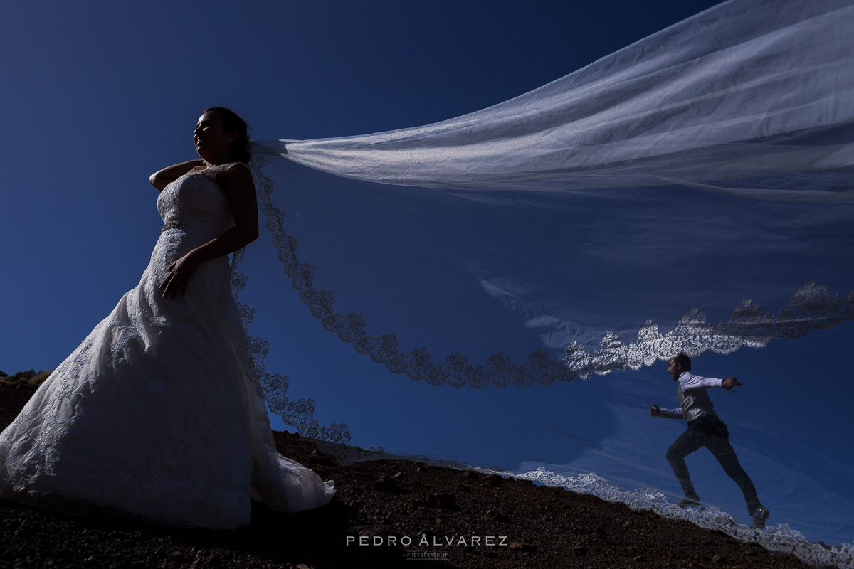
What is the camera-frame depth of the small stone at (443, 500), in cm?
317.2
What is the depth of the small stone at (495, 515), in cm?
307.8
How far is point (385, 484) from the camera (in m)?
3.441
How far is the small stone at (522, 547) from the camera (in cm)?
256.6
